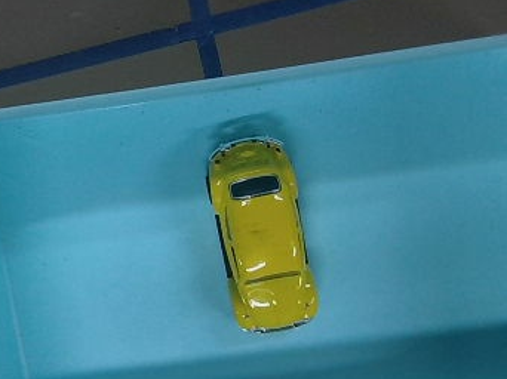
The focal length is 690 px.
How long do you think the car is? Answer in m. Around 0.107 meters
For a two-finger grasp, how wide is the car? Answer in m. Around 0.044 meters
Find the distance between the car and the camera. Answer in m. Around 0.357 meters
